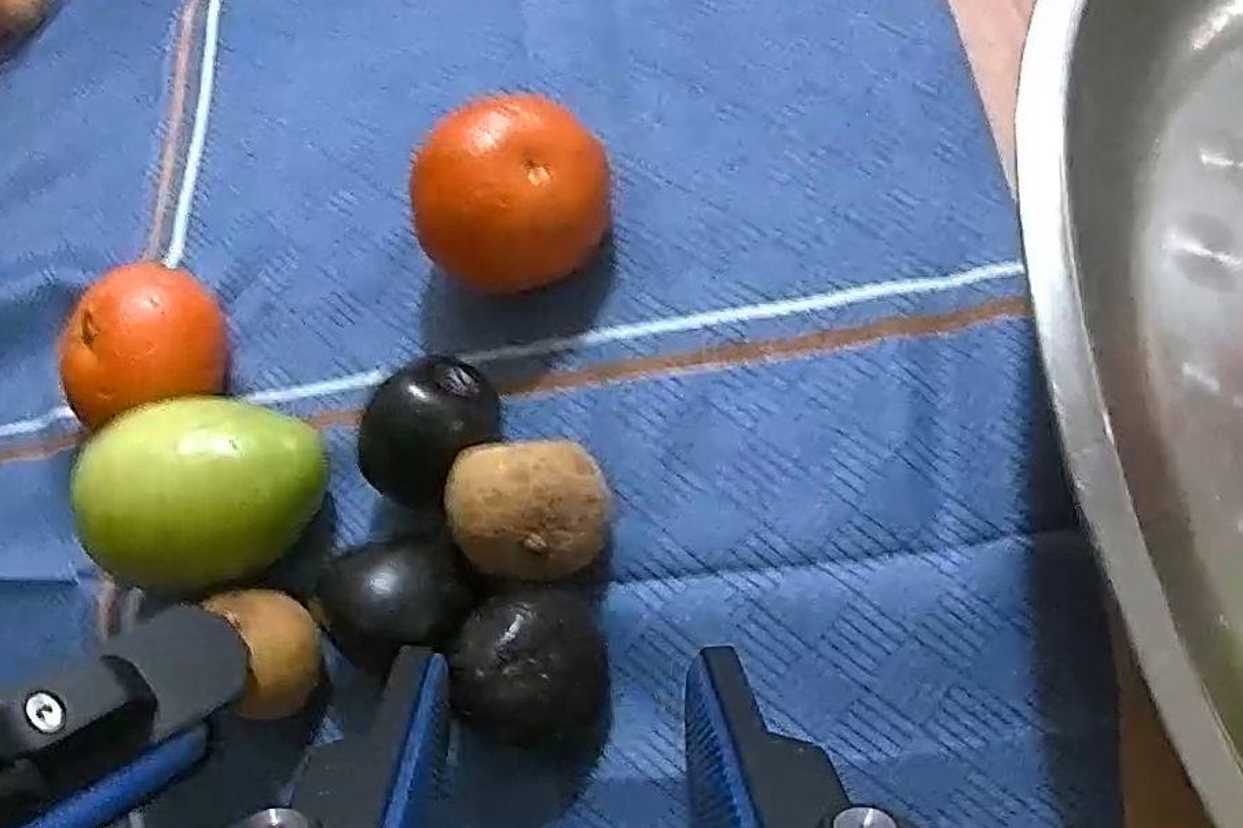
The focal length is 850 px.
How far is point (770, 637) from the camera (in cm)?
13.1
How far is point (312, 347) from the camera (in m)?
0.17
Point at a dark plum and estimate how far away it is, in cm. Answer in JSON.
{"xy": [527, 665], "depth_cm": 12.4}
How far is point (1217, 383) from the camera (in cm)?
11.6
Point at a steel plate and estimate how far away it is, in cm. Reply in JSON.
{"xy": [1184, 88], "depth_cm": 12.5}
